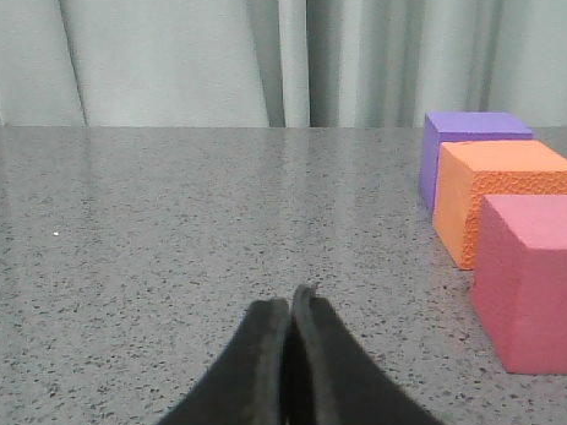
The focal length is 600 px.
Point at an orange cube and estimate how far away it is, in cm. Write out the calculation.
Position in the image: (475, 168)
Edges: (433, 223), (543, 145)
Apparent span = sqrt((543 - 433)^2 + (223 - 145)^2) = 135 px
Physical span ≈ 8.1 cm
Distance = focal length * physical span / apparent span = 600 * 8.1 / 135 = 36.0 cm
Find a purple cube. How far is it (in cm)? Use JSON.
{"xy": [446, 127], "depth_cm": 41.1}
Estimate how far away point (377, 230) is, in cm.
39.6
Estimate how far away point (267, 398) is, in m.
0.081
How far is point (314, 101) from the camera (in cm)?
67.4
